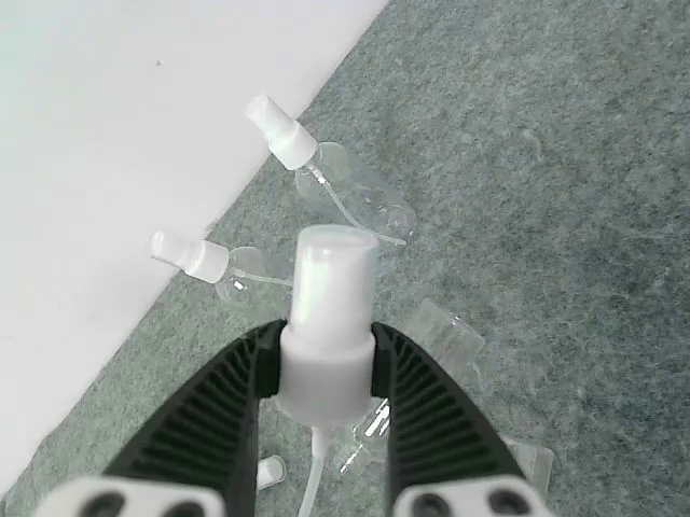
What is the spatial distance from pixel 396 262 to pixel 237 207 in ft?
0.798

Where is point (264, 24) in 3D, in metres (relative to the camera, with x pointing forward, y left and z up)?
(0.455, 0.070, 0.217)

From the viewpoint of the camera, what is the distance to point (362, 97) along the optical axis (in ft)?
1.380

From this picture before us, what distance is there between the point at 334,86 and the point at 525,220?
9.83 inches

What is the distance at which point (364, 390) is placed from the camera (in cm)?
12.6

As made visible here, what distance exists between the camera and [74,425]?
57.1 cm

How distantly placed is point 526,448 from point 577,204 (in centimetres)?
13.4

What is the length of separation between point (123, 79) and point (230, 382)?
16.03 inches

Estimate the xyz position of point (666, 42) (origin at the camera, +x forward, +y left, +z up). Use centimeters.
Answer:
(26.4, -17.8, 11.7)

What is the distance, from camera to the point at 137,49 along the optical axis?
1.382ft

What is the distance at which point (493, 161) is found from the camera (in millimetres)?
314

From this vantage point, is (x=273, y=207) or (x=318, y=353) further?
(x=273, y=207)

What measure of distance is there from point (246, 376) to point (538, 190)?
23.5cm

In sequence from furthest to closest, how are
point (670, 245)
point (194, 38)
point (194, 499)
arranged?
1. point (194, 38)
2. point (670, 245)
3. point (194, 499)

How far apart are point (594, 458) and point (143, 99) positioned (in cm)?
43.8

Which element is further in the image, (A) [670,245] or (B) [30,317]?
(B) [30,317]

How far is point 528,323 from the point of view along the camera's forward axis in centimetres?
26.6

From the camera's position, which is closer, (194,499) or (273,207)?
(194,499)

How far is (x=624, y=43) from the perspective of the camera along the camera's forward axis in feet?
0.916

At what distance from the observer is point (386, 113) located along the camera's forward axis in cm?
39.2

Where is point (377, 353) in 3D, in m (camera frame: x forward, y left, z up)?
(0.125, -0.010, -0.025)

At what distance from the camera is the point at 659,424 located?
0.214 metres

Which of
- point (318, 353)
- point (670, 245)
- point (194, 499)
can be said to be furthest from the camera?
point (670, 245)
